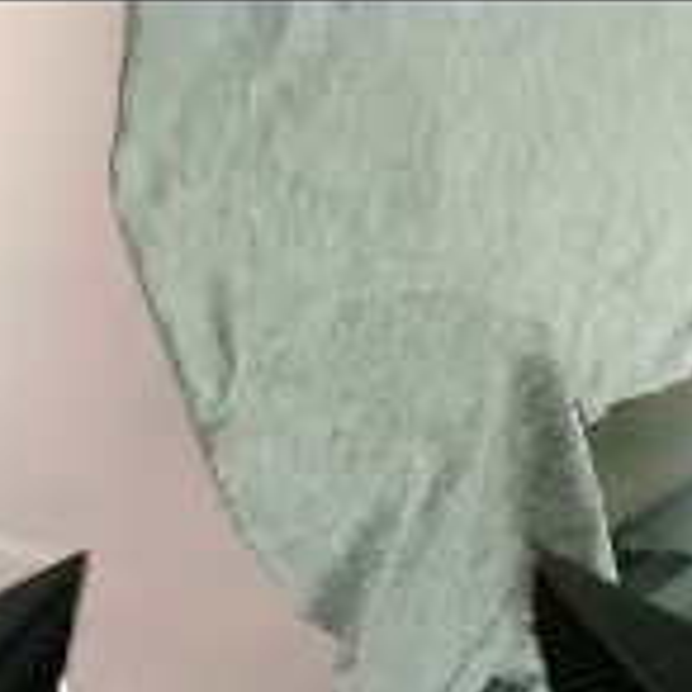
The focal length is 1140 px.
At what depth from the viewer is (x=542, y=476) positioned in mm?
421

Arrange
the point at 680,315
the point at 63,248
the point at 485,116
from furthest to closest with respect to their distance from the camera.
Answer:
the point at 680,315
the point at 485,116
the point at 63,248

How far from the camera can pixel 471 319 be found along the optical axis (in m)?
0.36

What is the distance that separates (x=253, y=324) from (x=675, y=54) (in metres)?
0.21

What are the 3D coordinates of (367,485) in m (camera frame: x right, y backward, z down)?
(0.007, -0.348, 0.043)

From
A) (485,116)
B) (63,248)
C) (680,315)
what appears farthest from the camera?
(680,315)

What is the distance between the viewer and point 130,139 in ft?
0.82

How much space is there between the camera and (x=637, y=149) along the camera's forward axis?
41.6 cm

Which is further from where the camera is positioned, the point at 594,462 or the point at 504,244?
the point at 594,462

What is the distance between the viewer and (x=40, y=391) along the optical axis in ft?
0.83

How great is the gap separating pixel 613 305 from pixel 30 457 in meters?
0.25

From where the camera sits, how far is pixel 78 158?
24.4 cm

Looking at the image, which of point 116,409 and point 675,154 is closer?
point 116,409

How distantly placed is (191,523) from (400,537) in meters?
0.09

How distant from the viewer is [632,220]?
42.7 cm

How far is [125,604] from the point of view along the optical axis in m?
0.29

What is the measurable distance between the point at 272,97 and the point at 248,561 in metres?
0.13

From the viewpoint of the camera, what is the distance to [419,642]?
1.329ft

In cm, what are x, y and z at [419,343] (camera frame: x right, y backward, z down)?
(2.2, -34.7, -0.1)

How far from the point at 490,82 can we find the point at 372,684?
0.680 ft

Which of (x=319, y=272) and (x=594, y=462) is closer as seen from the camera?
(x=319, y=272)

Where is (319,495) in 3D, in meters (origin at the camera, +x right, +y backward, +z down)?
(-0.008, -0.333, 0.044)

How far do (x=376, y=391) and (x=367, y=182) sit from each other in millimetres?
64
